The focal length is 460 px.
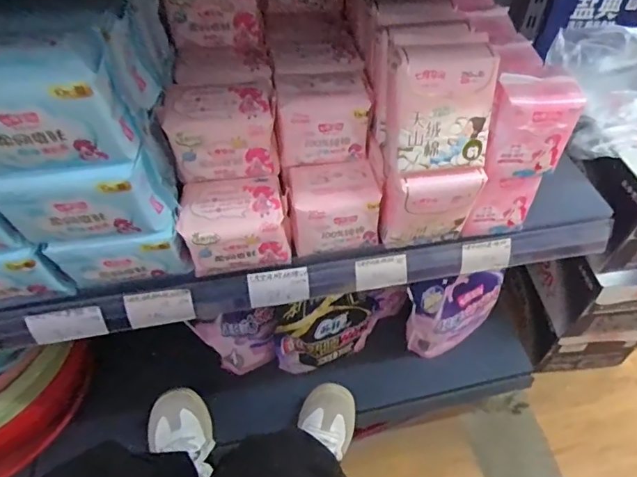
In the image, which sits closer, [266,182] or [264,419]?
[266,182]

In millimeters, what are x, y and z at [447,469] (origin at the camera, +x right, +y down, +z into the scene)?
(260, 465, 904)

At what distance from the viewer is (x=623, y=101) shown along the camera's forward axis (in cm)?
72.4

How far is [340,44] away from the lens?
55.0cm

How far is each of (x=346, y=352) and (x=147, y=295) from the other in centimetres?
43.2

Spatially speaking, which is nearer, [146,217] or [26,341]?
[146,217]

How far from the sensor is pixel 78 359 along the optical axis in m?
0.768

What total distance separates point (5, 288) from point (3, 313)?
0.050 metres

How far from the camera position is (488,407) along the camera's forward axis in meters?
0.963

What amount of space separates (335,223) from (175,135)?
0.605 feet

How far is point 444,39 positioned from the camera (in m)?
0.430

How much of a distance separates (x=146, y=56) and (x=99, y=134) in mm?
120

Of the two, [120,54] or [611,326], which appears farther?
[611,326]

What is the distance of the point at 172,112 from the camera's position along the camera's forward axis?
0.463 m

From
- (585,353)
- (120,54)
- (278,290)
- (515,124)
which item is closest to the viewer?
(120,54)

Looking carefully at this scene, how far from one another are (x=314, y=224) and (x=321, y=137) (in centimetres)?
9.6

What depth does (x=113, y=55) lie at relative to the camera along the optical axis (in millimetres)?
382

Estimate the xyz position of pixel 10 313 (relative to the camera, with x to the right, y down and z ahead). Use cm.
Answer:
(-31.7, 7.8, 51.6)

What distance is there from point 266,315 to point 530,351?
60.0cm

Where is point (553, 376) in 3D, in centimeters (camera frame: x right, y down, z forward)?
(54.5, 32.1, 101.6)

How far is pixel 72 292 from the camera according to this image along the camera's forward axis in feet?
1.697

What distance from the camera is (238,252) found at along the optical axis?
0.498 m

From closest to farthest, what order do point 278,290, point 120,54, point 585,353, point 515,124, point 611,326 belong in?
point 120,54 < point 515,124 < point 278,290 < point 611,326 < point 585,353
